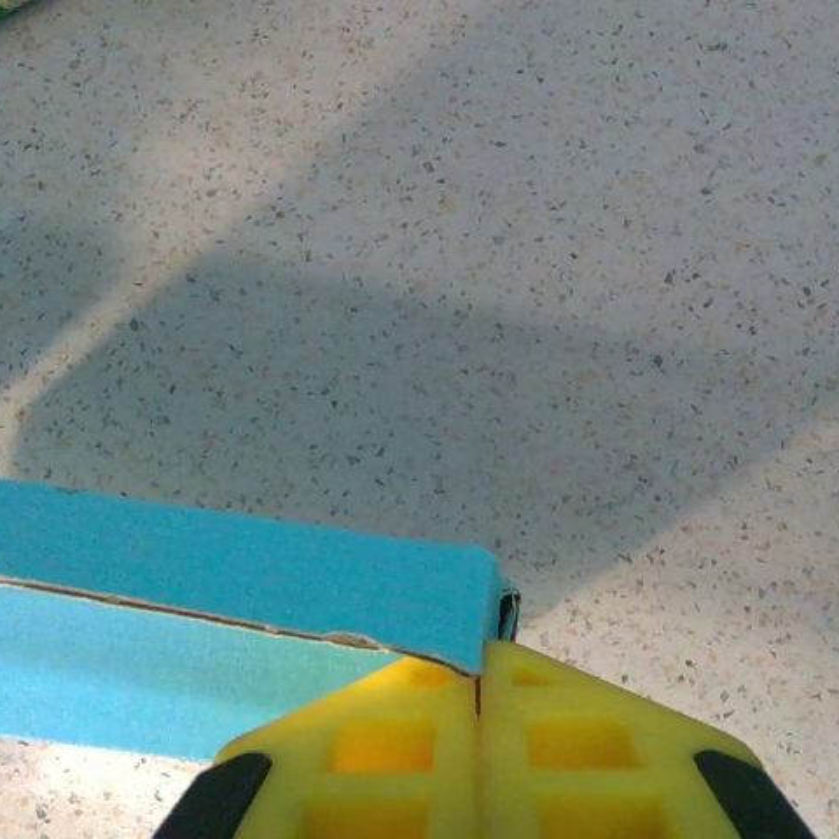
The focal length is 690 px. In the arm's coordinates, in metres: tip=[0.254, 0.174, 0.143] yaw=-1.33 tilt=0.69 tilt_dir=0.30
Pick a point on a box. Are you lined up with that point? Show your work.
Box: at (205, 577)
Going straight down, the gripper lands at: (498, 627)
Error right in the image ≈ -0.037 m
Error up in the image ≈ 0.014 m
Image right, in the arm's axes = (cos(yaw), sin(yaw)) = (cos(-1.33), sin(-1.33)) = (0.238, -0.971)
Image up, in the arm's axes = (-sin(yaw), cos(yaw)) = (0.971, 0.238)
Move = error right * image right + error up * image up = -0.037 * (0.238, -0.971) + 0.014 * (0.971, 0.238) = (0.005, 0.039) m
Target = tip + move = (0.254, 0.174) + (0.005, 0.039) = (0.259, 0.213) m
Length of the move = sqrt(0.005^2 + 0.039^2) = 0.039 m
Lined up (within 0.02 m)? 0.039 >= 0.02, so no
